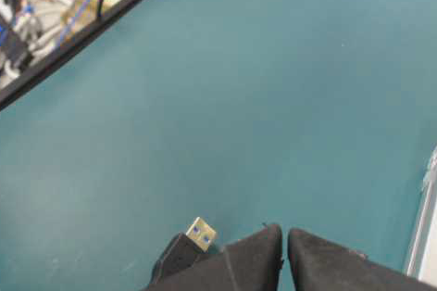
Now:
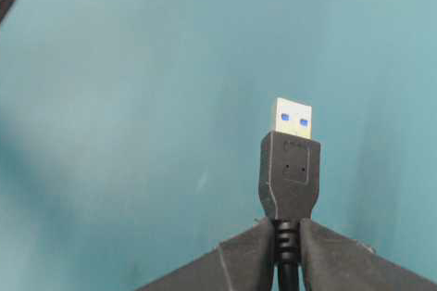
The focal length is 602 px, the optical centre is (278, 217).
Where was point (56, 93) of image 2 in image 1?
[26, 170]
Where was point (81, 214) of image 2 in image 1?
[9, 271]
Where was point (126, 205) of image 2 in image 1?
[51, 272]
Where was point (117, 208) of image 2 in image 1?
[41, 273]
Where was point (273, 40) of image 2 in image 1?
[228, 170]
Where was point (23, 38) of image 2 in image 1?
[17, 125]
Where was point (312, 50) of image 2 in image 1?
[260, 185]
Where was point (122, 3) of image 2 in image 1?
[110, 116]
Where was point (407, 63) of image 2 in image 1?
[342, 213]
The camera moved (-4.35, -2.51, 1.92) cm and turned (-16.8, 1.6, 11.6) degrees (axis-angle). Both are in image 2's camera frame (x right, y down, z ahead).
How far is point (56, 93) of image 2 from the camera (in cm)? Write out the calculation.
Same point in image 1: (26, 170)
Lens distortion: small
With the camera's turn undone = (26, 170) rotated by (16.8, -1.6, -11.6) degrees = (-32, 41)
Shift in x = -32 - 56 = -88 px
Pixels from centre = -32 - 278 = -310 px
Depth = (focal length × move right - pixels from centre × move ahead) / shift = (602 × (-4.35) - (-310) × 1.92) / (-88) = (-2618.7 - (-595.2)) / (-88) = -2023.5 / (-88) = 23.0 cm
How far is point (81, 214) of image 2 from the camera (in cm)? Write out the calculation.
Same point in image 1: (9, 271)
Lens distortion: small
With the camera's turn undone = (9, 271) rotated by (16.8, -1.6, -11.6) degrees = (-14, 150)
Shift in x = -14 - 81 = -95 px
Pixels from centre = -14 - 278 = -292 px
Depth = (focal length × move right - pixels from centre × move ahead) / shift = (602 × (-4.35) - (-292) × 1.92) / (-95) = (-2618.7 - (-560.64)) / (-95) = -2058.06 / (-95) = 21.7 cm
